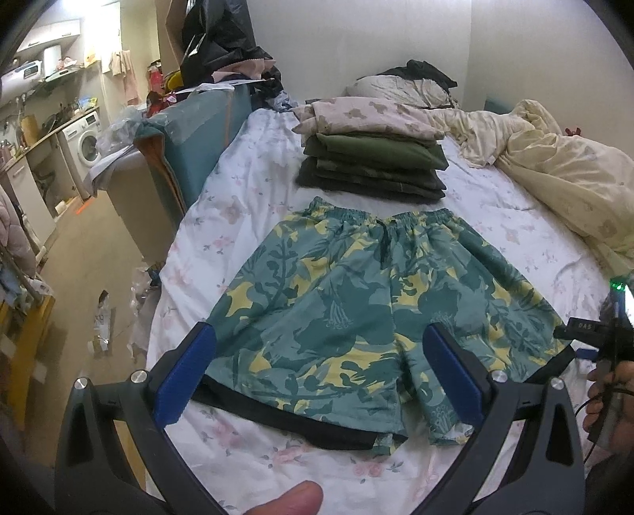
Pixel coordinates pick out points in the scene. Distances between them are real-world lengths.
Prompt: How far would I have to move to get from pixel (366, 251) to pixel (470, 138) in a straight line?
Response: Around 0.76 m.

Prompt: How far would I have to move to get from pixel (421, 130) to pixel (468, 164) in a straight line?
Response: Around 0.36 m.

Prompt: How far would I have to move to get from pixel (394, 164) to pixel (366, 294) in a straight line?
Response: Around 0.28 m.

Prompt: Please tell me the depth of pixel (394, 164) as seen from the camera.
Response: Around 0.44 m.

